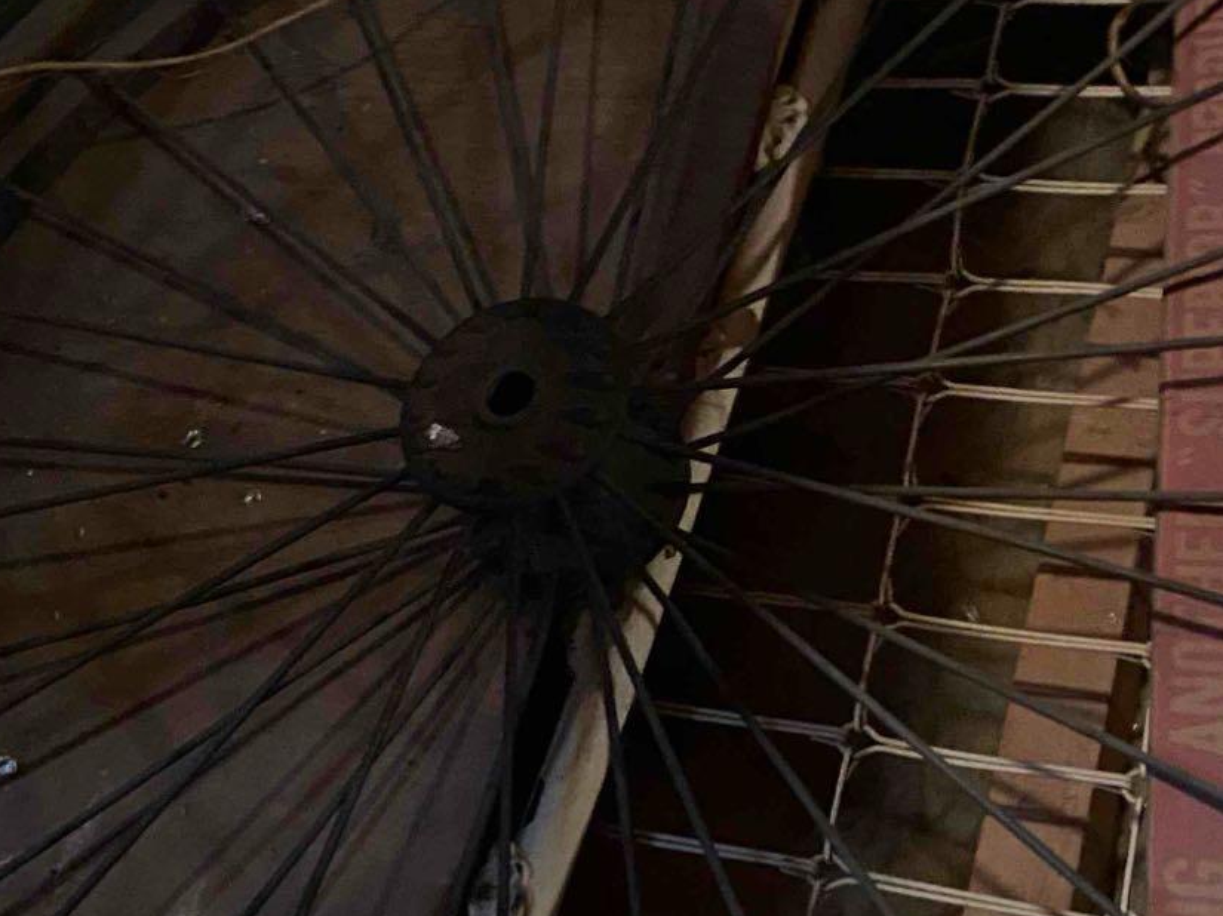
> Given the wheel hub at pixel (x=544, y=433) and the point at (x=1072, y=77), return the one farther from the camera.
the point at (x=1072, y=77)
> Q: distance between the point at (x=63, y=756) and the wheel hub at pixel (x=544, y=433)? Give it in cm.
18.5 cm
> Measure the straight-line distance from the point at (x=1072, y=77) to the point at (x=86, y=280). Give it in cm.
35.0 cm
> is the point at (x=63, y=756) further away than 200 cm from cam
no
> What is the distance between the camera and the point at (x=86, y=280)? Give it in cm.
104.8 cm
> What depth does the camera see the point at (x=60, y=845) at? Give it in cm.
94.5 cm
